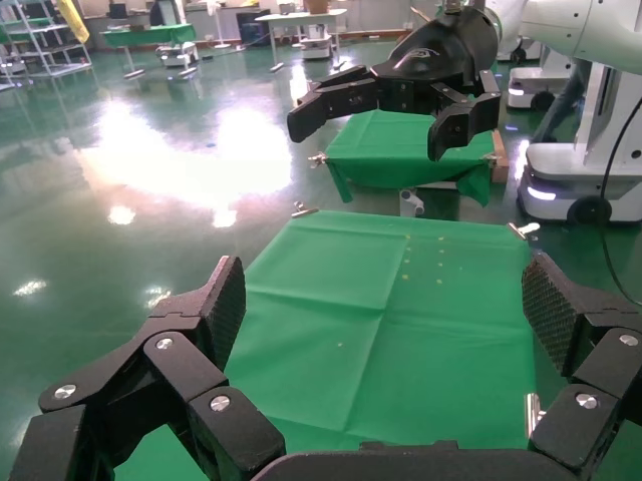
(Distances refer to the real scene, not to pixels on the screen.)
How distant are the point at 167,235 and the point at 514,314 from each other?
2.196 m

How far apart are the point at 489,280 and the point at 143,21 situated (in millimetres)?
7073

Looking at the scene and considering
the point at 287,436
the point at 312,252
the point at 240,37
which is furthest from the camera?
the point at 240,37

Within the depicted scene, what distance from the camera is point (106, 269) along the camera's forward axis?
2.362 metres

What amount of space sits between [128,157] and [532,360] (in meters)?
3.571

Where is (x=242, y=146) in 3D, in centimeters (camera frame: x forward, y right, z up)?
(374.4, -65.5, 78.8)

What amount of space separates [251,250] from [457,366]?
1.832 metres

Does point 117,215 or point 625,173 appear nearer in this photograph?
point 625,173

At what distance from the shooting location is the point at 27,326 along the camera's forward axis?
2.030m

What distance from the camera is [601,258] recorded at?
77.05 inches

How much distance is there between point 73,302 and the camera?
2147 millimetres

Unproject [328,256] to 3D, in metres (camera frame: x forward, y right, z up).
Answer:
(1.013, 0.019, -0.036)

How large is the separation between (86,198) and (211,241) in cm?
110.7

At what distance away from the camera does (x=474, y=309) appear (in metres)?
0.840

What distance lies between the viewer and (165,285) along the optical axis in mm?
2227

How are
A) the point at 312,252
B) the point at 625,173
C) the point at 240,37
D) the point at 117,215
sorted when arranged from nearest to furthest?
the point at 312,252
the point at 625,173
the point at 117,215
the point at 240,37

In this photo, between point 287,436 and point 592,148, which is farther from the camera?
point 592,148

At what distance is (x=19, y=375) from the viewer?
1787 mm

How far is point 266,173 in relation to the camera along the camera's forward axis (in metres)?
3.285

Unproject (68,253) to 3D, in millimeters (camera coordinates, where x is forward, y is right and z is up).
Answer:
(2513, -1388, -71)

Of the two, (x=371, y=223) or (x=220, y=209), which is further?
(x=220, y=209)

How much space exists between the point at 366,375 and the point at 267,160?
2.939 m

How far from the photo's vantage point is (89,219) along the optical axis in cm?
281.7
